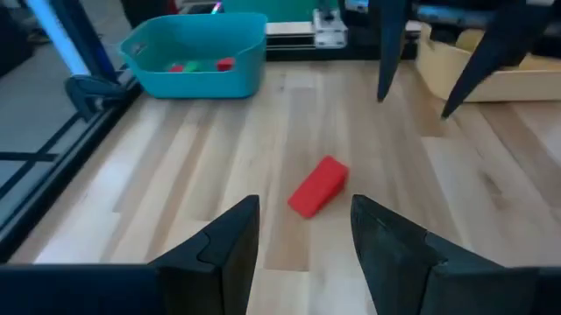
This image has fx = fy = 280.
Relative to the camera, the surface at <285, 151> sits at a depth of 14 in.
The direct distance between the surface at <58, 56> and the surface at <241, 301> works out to 138 in.
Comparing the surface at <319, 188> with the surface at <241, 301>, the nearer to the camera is the surface at <241, 301>.
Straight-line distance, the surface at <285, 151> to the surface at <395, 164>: 5 in.
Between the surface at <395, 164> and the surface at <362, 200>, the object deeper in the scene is the surface at <395, 164>.
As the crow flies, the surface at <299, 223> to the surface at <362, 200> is 7 in.
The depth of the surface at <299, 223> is 11 in.
